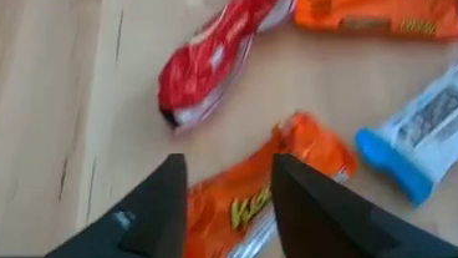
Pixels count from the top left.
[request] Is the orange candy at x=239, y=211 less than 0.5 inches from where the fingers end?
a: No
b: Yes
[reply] a
